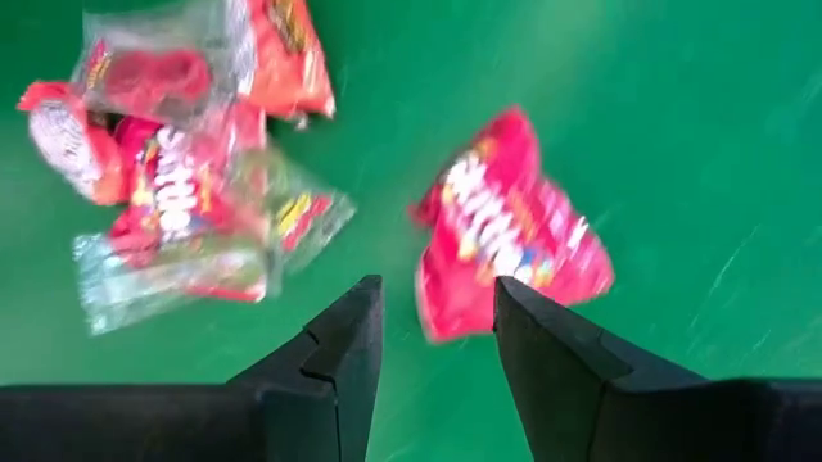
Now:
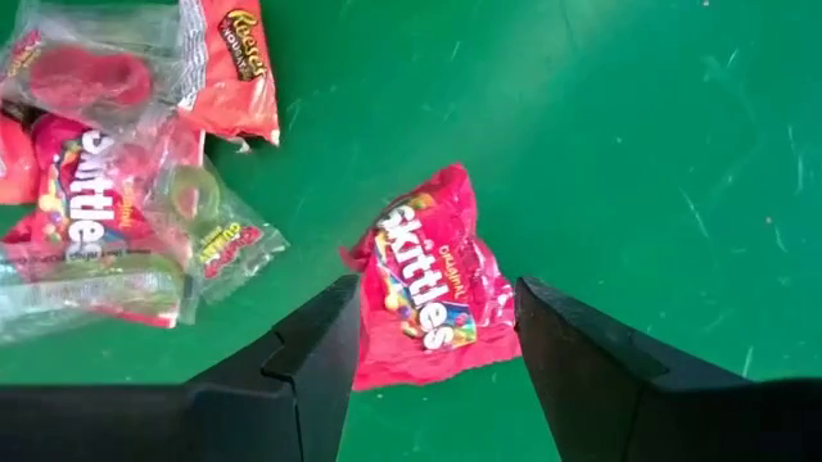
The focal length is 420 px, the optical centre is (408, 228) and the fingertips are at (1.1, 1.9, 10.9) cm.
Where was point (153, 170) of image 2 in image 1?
[224, 154]
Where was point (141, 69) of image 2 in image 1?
[199, 62]
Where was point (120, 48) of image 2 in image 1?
[176, 45]
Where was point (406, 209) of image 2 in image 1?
[469, 157]
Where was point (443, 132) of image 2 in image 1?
[495, 77]
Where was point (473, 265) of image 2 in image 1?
[543, 204]
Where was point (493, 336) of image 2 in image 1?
[569, 278]
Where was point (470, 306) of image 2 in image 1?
[546, 244]
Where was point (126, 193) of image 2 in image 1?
[204, 179]
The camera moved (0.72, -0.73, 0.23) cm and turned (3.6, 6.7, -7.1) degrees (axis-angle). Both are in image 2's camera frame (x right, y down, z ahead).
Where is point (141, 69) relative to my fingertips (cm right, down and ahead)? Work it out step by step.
Same point in image 1: (199, 62)
Lens distortion: small
Corrected for the turn = (199, 62) rotated by (-3.6, -6.7, 7.1) degrees = (162, 54)
Parallax in x = 162 - 141 = 21 px
Pixels from centre = 162 - 408 = -246 px
Depth = (focal length · move right - pixels from centre · move ahead) / parallax = (420 · 0.72 - (-246) · 0.23) / 21 = (302.4 - (-56.58)) / 21 = 358.98 / 21 = 17.1 cm
Right of the camera ≈ -11.0 cm
Down from the camera ≈ -6.6 cm
Offset = (right, down, depth) - fingertips = (-11.0, -6.6, 17.1) - (1.1, 1.9, 10.9) = (-12.1, -8.5, 6.2) cm
Between the fingers? no
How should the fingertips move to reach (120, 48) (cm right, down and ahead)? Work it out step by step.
Same point in image 1: (176, 45)
Lens distortion: small, but there's too little parallax to triangulate reliably
Estimated depth ≈ 16.8 cm
Right of the camera ≈ -11.7 cm
Down from the camera ≈ -7.3 cm
Offset = (right, down, depth) - fingertips = (-11.7, -7.3, 16.8) - (1.1, 1.9, 10.9) = (-12.8, -9.2, 5.9) cm
Between the fingers? no
